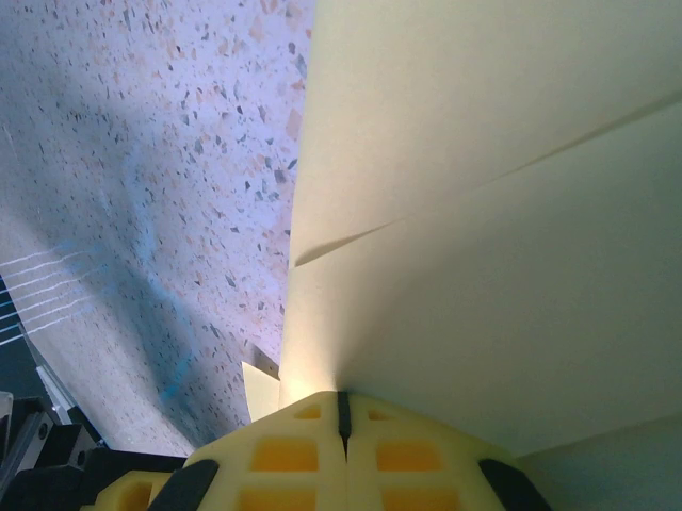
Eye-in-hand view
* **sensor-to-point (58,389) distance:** 514 millimetres
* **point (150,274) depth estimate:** 150 millimetres
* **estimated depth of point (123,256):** 165 millimetres
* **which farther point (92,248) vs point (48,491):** point (92,248)
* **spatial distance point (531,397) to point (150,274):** 133 millimetres
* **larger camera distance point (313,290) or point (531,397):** point (313,290)
